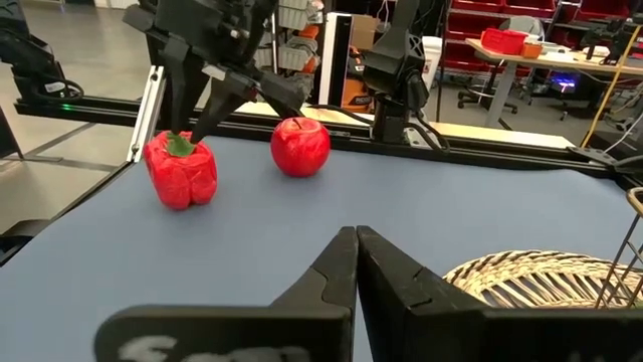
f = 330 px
From the camera, the spot at (58, 104) is more distant than the spot at (472, 268) by 10 inches.
Between the spot at (376, 336) and the red toy apple near (300, 144), the lens is nearest to the spot at (376, 336).
From the viewpoint of this photo, the spot at (102, 159) is 81 inches away.
As far as I can tell, the spot at (285, 91) is 12 inches from the camera.
